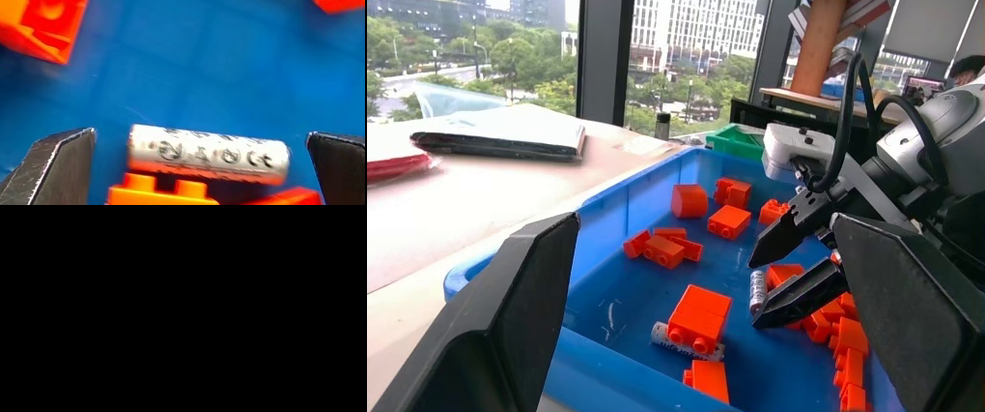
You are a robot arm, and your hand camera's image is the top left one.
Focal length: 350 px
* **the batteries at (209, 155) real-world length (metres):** 0.049
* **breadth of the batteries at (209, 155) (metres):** 0.014
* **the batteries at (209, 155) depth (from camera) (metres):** 0.106
